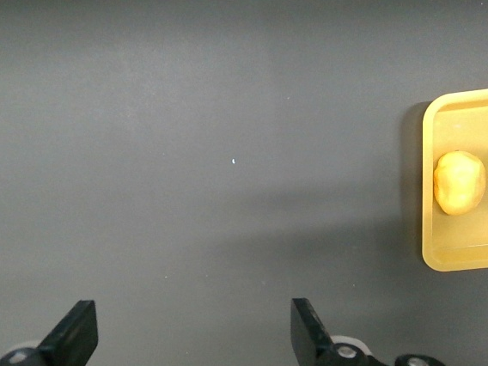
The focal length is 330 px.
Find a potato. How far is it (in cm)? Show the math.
Position in the image: (459, 182)
Opposite edges: (459, 150), (459, 215)
Apparent size = 215 - 150 = 65 px
Actual size ~ 9.1 cm
Depth = focal length * actual size / apparent size = 330 * 9.1 / 65 = 46.2 cm
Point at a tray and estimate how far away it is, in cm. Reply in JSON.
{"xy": [454, 253], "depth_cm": 51.9}
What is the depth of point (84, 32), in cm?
48.1
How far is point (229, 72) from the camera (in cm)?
48.6
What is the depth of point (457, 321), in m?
0.55
